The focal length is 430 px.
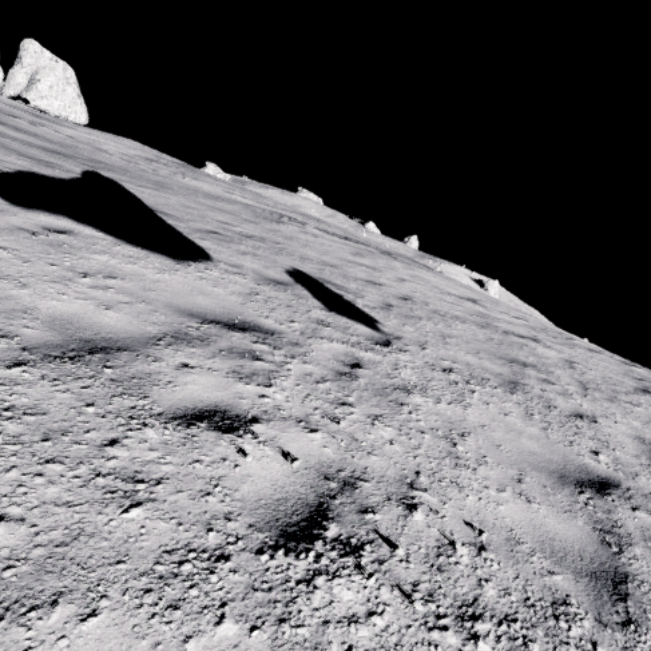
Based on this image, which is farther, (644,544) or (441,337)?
(441,337)

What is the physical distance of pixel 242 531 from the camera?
2151 millimetres

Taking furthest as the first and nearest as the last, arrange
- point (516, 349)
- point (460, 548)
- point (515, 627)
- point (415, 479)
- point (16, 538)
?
1. point (516, 349)
2. point (415, 479)
3. point (460, 548)
4. point (515, 627)
5. point (16, 538)

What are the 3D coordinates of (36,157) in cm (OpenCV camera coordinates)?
(-655, -377, 1012)

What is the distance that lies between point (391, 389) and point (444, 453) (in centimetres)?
111

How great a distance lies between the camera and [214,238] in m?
8.91

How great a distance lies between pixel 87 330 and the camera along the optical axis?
352 cm

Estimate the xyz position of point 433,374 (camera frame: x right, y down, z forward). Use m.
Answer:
(1.46, 0.69, 5.74)

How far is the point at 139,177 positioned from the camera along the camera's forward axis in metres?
13.6

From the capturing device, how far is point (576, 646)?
2.19 m

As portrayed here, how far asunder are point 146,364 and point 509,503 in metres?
3.12

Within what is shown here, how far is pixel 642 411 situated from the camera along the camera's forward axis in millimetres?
8125

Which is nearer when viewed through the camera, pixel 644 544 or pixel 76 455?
pixel 76 455

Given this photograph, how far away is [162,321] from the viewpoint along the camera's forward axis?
4.22m

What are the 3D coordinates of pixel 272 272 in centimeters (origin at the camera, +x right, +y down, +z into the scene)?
(-96, -93, 787)

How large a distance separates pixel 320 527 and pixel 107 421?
1.44 m

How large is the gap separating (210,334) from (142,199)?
23.1 feet

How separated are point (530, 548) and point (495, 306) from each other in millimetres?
13289

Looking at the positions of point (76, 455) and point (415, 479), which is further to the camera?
point (415, 479)

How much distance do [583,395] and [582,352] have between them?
19.1 ft

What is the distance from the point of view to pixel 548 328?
15.3 meters

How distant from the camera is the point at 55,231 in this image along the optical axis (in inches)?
217

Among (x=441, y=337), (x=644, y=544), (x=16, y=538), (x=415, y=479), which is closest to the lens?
(x=16, y=538)
